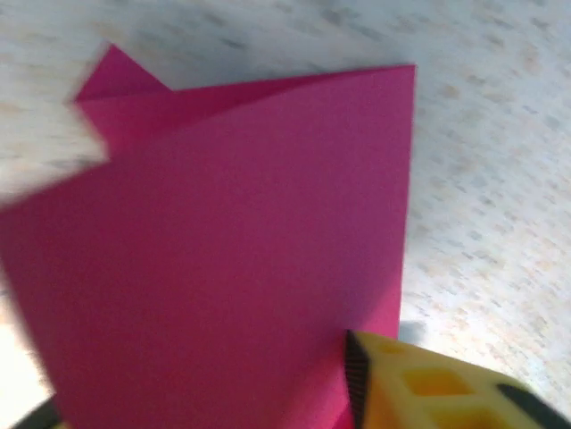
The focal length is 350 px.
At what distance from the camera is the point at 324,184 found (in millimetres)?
82

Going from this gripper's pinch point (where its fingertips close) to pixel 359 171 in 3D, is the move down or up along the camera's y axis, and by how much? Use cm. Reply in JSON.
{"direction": "up", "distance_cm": 4.7}

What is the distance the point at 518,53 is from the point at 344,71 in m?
0.05

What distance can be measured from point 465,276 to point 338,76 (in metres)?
0.09

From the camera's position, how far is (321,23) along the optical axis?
0.08 metres

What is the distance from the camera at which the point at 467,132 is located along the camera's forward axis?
0.346 ft

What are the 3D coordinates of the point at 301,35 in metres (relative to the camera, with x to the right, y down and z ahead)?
(0.003, -0.044, 0.083)

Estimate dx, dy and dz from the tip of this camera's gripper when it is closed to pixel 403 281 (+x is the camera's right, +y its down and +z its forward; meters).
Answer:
(0.040, -0.012, 0.031)

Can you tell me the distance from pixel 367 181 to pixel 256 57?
4.2cm

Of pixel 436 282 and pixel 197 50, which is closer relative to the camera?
pixel 197 50

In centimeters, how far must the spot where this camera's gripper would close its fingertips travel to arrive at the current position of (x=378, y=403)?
3.2

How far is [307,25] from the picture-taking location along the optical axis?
82 millimetres

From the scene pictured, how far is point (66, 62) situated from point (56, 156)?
0.02 metres

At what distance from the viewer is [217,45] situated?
79mm

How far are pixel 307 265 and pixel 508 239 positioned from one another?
91 mm

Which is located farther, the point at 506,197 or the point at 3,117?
the point at 506,197

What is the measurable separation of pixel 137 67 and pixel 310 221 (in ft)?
0.17

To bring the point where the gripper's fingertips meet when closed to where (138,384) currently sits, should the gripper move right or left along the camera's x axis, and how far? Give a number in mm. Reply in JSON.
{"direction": "left", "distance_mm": 22}

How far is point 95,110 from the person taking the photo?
76mm

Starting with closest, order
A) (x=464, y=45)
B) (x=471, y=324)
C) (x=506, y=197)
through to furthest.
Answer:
(x=464, y=45) → (x=506, y=197) → (x=471, y=324)

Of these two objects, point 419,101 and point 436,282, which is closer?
point 419,101

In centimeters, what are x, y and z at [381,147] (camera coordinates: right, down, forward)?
(2.6, -1.9, 9.4)

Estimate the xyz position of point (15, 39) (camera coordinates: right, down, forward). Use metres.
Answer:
(-0.055, -0.036, 0.070)

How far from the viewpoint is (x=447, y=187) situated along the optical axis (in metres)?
0.11

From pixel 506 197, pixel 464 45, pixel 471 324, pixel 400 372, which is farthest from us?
pixel 471 324

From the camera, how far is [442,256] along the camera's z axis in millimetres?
124

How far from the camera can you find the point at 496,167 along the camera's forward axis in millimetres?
114
